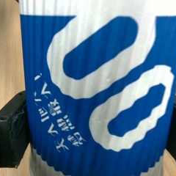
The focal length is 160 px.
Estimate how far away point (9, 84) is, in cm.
23.7
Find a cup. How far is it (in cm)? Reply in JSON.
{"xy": [100, 88], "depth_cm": 4.9}
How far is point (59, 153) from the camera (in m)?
0.06
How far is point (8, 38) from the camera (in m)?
0.28
